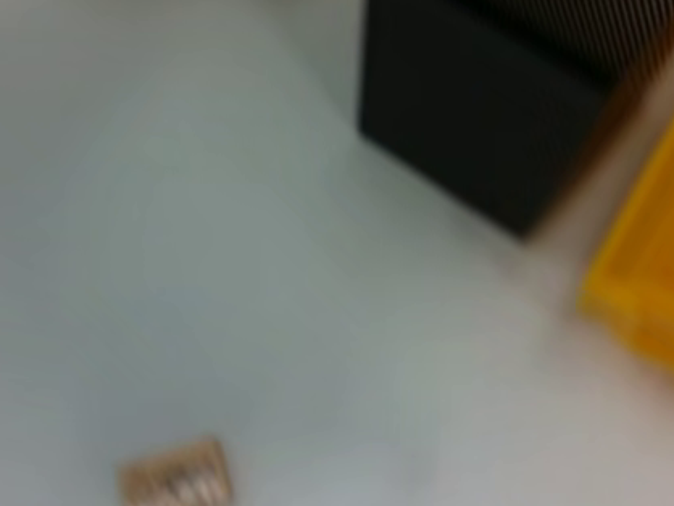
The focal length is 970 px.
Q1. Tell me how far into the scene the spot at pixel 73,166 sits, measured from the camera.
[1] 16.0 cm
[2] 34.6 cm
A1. [2] 34.6 cm

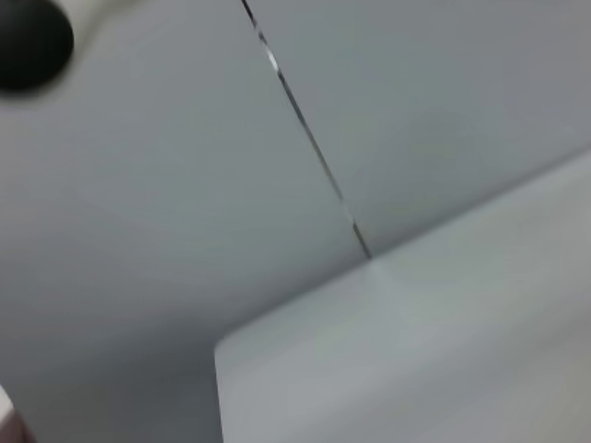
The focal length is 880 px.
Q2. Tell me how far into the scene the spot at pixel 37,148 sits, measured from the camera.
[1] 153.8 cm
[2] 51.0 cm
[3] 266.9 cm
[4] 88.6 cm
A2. [4] 88.6 cm

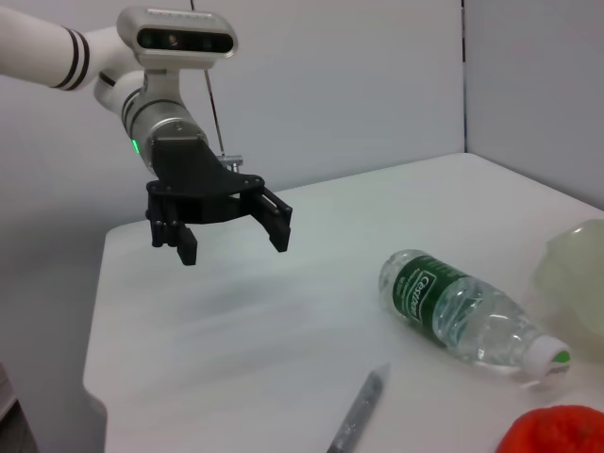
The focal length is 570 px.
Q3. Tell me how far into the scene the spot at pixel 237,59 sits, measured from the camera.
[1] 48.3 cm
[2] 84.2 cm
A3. [2] 84.2 cm

